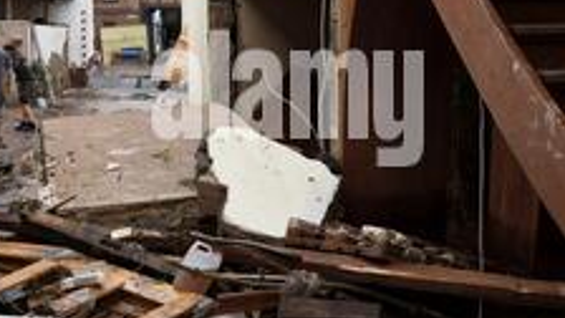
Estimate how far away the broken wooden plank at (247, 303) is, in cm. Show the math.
Opposite edges: (214, 301), (278, 301)
True span ≈ 34.0 cm
Span in the image = 278 − 214 = 64 px
Focal length ≈ 790 px
Distance = focal length × true span / span in the image = 790 × 34.0 / 64 = 419.7 cm
